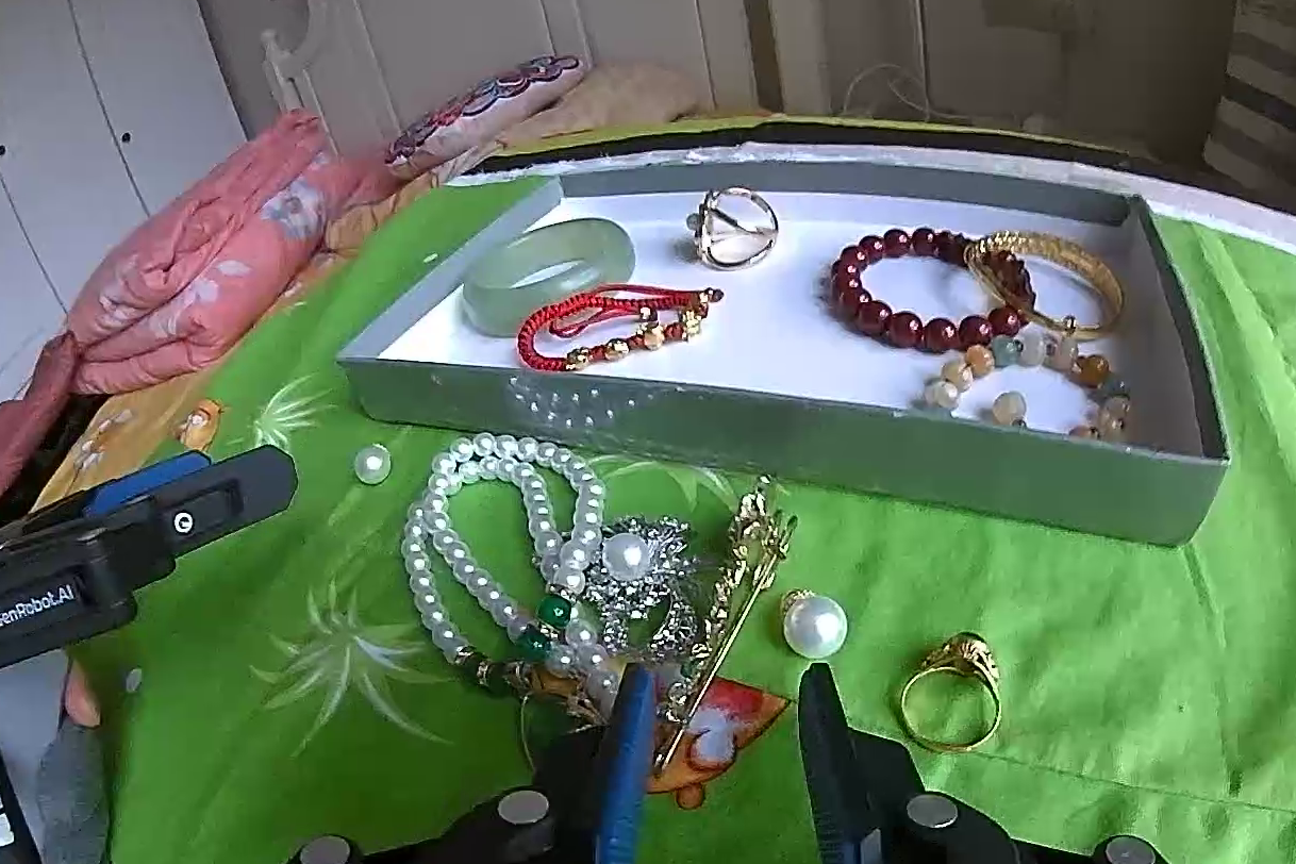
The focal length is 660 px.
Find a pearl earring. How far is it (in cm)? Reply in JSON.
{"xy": [815, 626], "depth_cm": 13.8}
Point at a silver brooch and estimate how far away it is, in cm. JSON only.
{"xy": [641, 594], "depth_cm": 15.2}
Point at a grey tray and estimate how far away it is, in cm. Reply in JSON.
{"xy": [827, 450], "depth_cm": 16.3}
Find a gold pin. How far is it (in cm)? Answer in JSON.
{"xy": [747, 567], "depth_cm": 15.0}
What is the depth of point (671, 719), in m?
0.134
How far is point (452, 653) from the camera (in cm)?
15.3
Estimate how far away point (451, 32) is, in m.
1.004
